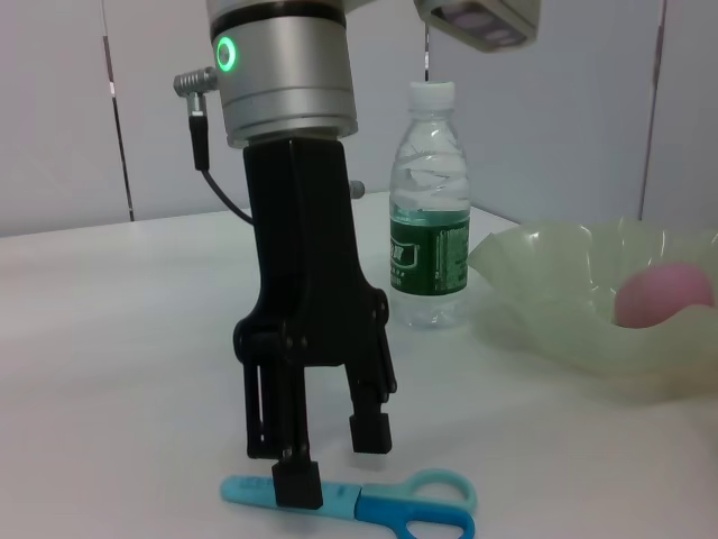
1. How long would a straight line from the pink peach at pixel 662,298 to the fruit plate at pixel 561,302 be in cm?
9.6
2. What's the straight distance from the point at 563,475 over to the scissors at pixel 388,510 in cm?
9.7
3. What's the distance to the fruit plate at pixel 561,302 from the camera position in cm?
41.5
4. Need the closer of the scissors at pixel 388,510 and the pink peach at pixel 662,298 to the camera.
scissors
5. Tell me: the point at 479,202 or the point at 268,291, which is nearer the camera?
point at 268,291
